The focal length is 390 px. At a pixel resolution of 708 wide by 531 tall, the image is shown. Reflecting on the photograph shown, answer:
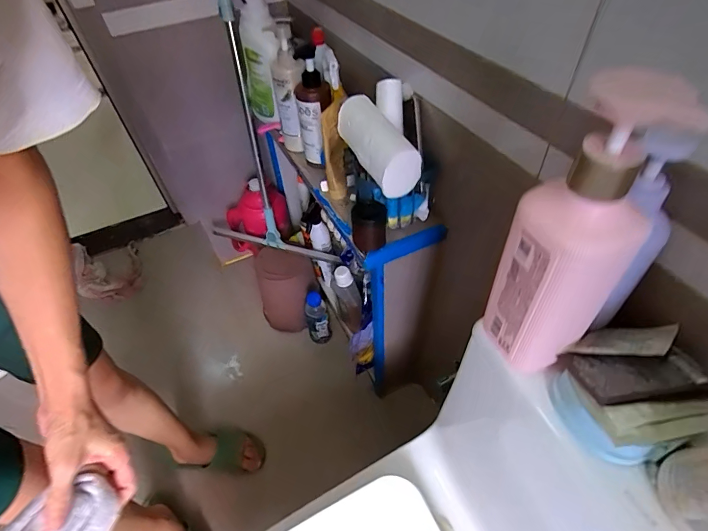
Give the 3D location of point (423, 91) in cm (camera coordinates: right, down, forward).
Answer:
(10.8, -27.0, 60.6)

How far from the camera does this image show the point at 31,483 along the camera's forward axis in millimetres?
550

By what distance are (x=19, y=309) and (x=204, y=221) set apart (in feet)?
3.56

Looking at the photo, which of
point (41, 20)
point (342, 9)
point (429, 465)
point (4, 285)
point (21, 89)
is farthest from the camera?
point (342, 9)

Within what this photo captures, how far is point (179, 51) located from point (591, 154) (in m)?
1.23

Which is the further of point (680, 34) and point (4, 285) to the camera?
point (680, 34)

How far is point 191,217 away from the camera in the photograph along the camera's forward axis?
5.018 ft

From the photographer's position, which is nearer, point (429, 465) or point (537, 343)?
point (537, 343)

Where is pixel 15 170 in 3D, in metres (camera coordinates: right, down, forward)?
(-0.276, -0.078, 0.318)

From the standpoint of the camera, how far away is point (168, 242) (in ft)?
5.08

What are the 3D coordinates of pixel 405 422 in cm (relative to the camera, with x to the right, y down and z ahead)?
(15.8, 48.6, 120.5)

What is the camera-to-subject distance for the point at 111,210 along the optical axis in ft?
5.51

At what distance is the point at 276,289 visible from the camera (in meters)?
1.21

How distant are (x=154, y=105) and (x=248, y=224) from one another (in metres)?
0.50

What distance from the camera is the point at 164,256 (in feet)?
5.03

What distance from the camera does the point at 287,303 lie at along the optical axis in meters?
1.22

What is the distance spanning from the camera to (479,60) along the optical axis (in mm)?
465

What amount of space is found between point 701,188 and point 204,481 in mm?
1120

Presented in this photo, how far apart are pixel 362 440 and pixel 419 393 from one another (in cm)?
24.4

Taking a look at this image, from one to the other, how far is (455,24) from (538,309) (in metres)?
0.35

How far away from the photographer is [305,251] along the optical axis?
115.7 cm

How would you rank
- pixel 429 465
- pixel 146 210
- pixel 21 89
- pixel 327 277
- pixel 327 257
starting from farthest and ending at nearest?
1. pixel 146 210
2. pixel 327 277
3. pixel 327 257
4. pixel 429 465
5. pixel 21 89

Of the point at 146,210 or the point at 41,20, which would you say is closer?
the point at 41,20
